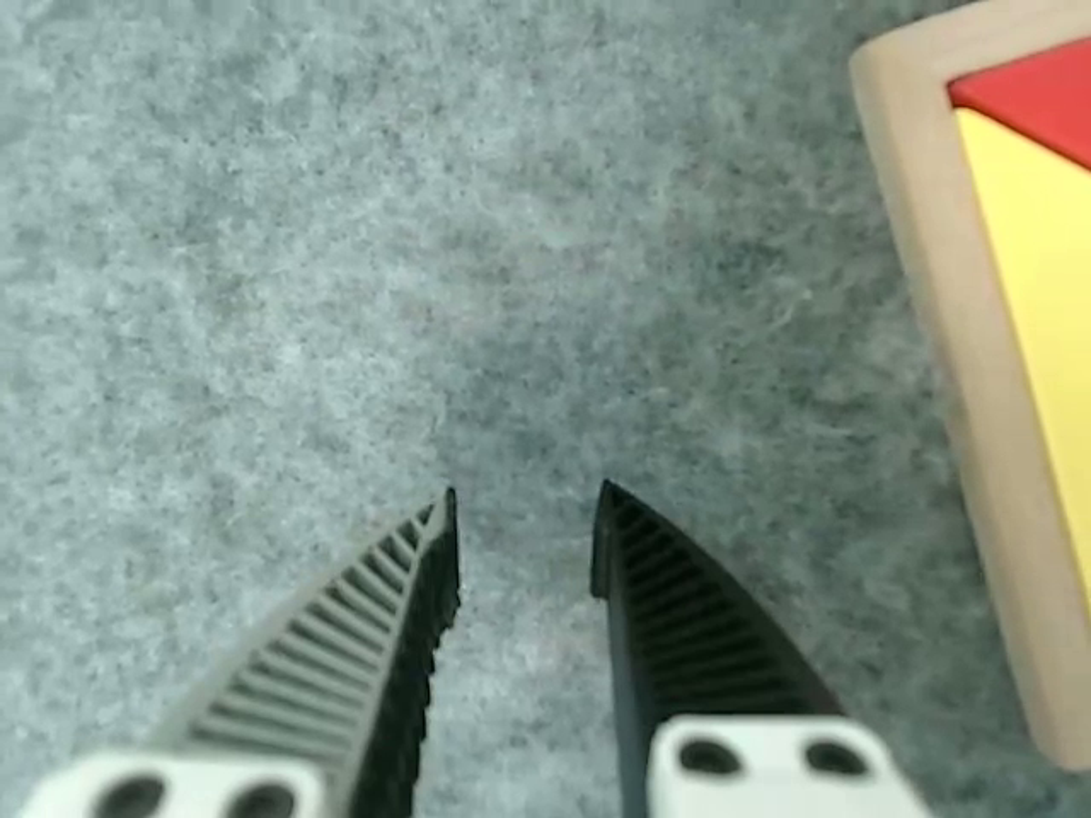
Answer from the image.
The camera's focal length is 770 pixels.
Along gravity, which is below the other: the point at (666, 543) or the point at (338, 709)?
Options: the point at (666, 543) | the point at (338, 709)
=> the point at (666, 543)
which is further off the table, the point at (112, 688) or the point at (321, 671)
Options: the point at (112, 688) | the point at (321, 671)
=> the point at (321, 671)
